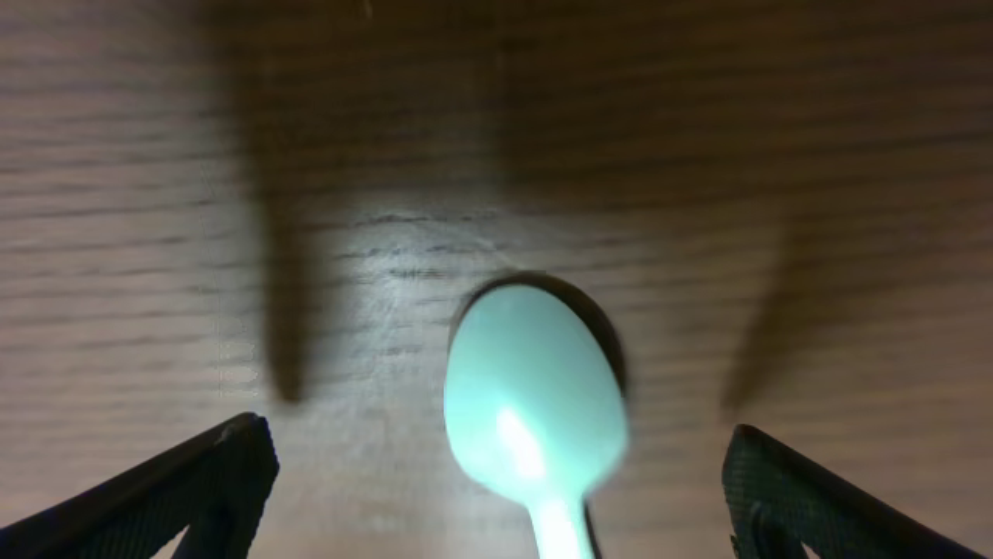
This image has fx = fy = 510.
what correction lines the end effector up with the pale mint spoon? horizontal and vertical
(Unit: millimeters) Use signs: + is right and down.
(8, -9)
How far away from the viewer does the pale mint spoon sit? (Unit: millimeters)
92
